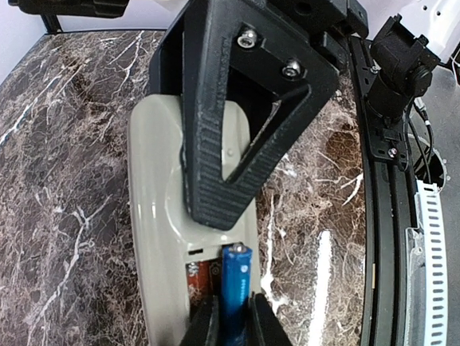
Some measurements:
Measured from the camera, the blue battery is 8.3 centimeters away.
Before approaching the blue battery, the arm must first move 0.0 centimeters right and 1.8 centimeters up.
